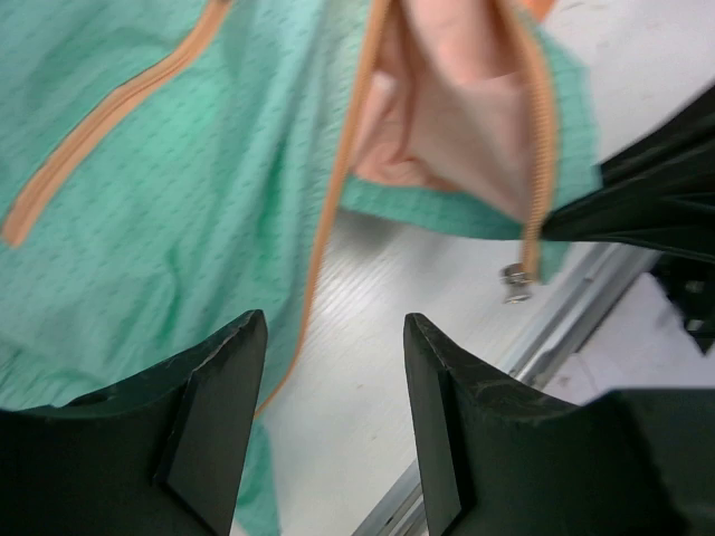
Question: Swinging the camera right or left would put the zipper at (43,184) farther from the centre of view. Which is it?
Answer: right

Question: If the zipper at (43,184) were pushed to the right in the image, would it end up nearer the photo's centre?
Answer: yes

